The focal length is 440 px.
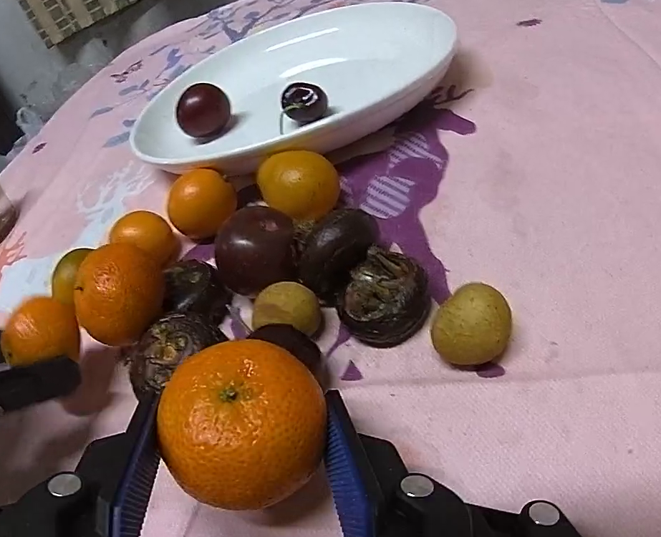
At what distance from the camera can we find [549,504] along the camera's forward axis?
0.072 metres

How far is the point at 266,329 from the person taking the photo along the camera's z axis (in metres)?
0.149

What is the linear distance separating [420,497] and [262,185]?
0.168m

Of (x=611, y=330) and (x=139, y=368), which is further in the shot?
(x=139, y=368)

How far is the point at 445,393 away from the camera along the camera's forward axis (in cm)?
13.6

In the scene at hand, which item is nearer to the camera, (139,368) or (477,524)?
(477,524)

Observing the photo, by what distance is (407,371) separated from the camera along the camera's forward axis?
0.149 m

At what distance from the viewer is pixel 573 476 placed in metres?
0.103

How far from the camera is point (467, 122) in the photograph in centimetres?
23.5

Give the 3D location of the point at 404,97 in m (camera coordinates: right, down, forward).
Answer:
(0.042, -0.090, 0.220)

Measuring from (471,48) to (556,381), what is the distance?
0.273 metres

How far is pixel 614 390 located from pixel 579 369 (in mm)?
15

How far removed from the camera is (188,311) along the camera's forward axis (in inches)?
6.98

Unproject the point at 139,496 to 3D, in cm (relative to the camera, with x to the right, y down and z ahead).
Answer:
(-3.8, 4.8, 7.7)

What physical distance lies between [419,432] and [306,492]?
0.131 ft

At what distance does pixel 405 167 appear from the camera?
22.5 cm

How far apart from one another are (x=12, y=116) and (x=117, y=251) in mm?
1709

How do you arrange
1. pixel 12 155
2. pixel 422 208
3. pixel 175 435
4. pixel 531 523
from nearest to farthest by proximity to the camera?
pixel 531 523
pixel 175 435
pixel 422 208
pixel 12 155

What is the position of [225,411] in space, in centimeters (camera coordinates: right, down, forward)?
(-2.3, 3.2, 9.3)

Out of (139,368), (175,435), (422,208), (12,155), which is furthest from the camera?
(12,155)

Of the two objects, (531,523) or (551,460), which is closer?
(531,523)

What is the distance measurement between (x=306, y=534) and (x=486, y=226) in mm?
138

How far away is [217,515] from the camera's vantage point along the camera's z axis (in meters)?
0.125
